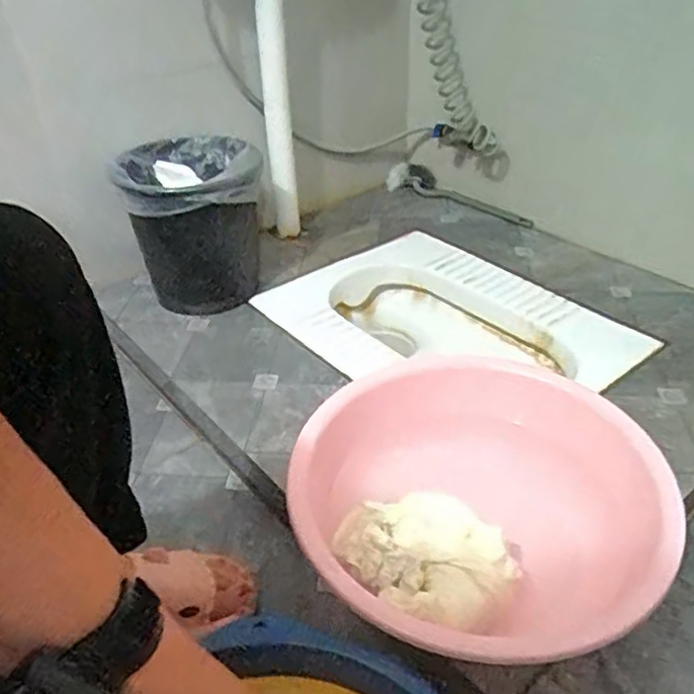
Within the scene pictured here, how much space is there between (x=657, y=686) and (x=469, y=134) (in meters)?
1.042

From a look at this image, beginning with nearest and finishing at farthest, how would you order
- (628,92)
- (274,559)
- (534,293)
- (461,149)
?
(274,559), (628,92), (534,293), (461,149)

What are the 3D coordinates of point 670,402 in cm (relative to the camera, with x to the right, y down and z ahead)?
(44.4, 7.6, 87.5)

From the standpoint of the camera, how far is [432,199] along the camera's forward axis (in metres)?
1.471

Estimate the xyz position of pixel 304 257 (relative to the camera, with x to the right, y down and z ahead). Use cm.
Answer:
(-8.8, -18.3, 130.7)

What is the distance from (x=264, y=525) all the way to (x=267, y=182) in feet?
2.371

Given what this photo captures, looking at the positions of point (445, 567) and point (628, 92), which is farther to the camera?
point (628, 92)

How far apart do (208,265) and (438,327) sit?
438mm

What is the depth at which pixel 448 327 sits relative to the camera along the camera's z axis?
1193 millimetres

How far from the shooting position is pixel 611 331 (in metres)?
1.049

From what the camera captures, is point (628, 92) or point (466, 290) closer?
point (628, 92)

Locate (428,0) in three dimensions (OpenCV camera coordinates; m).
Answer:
(0.162, -0.690, 1.270)

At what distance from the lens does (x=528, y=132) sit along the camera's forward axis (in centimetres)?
119.5

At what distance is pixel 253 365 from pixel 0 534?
0.628 m

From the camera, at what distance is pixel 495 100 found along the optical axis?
1.223 meters

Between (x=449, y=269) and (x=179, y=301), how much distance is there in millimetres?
495

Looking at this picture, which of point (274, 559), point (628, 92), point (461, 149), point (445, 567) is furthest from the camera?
point (461, 149)

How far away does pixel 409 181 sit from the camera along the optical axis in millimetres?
1513

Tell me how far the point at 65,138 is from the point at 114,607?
2.700ft

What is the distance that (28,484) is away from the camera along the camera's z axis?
32.5 centimetres

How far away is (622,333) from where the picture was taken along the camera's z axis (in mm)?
1040

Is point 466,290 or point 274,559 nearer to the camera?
point 274,559

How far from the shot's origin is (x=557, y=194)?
3.973 ft
